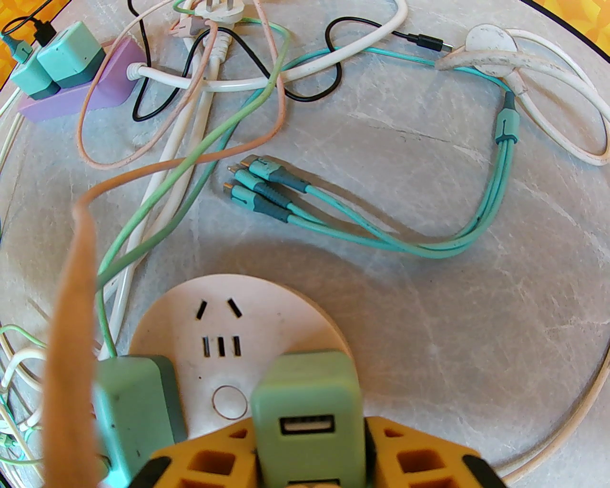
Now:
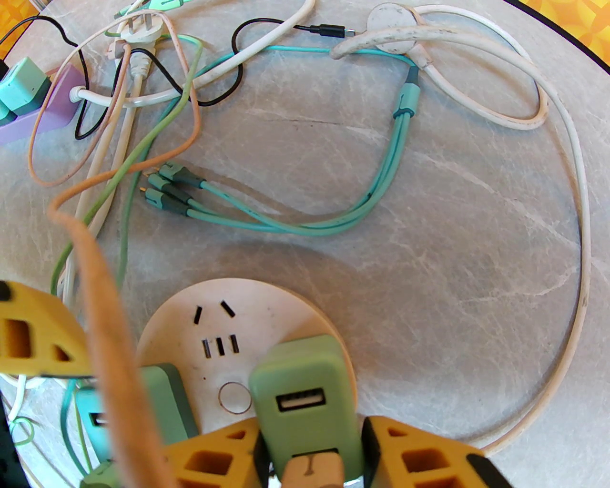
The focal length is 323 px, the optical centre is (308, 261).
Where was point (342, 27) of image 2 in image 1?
[440, 41]
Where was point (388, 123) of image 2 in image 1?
[490, 147]
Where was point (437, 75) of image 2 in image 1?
[530, 103]
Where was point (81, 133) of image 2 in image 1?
[140, 115]
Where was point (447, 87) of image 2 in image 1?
[539, 117]
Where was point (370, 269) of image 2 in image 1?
[476, 295]
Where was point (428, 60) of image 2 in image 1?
[524, 88]
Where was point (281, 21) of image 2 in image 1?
[377, 24]
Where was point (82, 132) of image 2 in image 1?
[141, 113]
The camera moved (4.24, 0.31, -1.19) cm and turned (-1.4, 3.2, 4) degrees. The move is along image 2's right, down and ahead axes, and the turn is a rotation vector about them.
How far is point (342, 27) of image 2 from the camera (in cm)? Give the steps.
In image 1: (440, 41)
Lens distortion: too large to triangulate
Estimated depth ≈ 16.0 cm
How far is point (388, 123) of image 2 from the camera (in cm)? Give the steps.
In image 1: (490, 147)
Lens distortion: too large to triangulate
Estimated depth ≈ 16.0 cm
